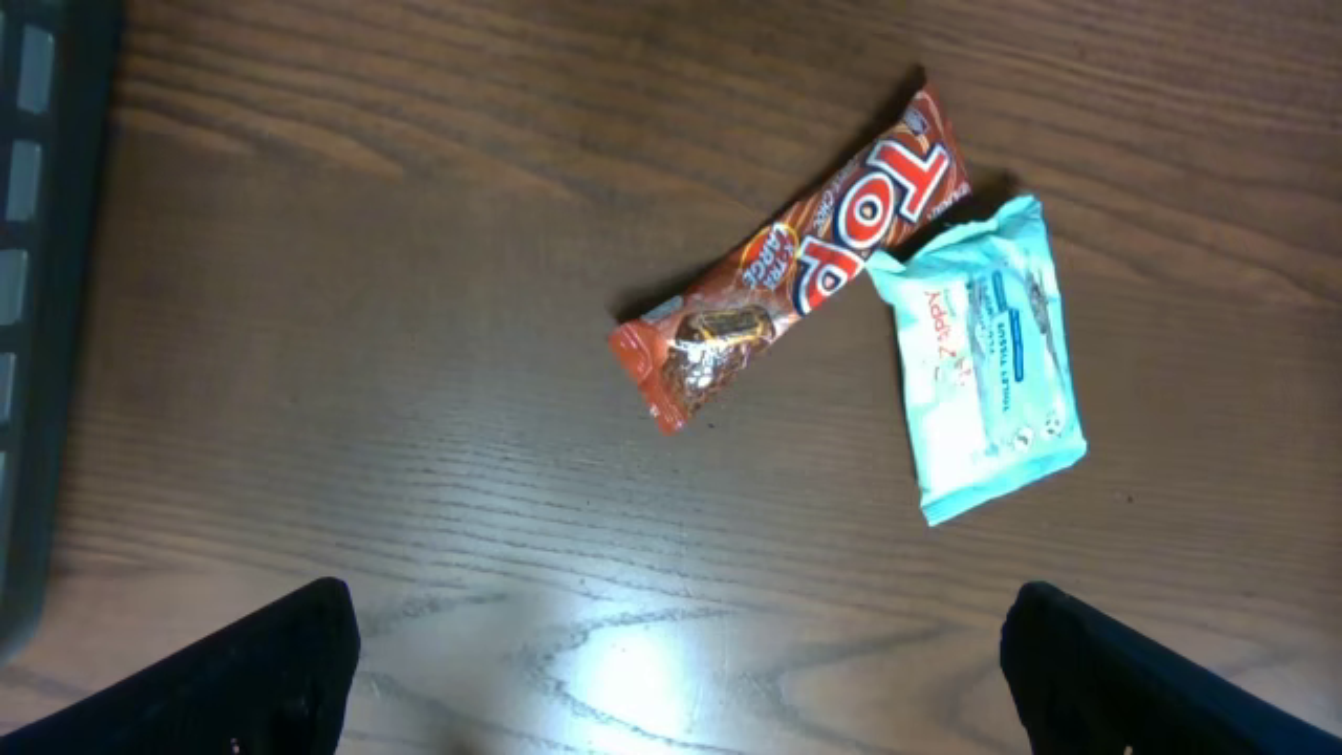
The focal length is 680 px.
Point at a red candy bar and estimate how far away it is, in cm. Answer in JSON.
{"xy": [697, 338], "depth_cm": 28.2}
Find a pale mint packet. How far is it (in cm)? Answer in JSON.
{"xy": [971, 294], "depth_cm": 27.9}
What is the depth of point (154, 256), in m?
0.279
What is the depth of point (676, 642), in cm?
32.7
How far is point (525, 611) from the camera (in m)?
0.317
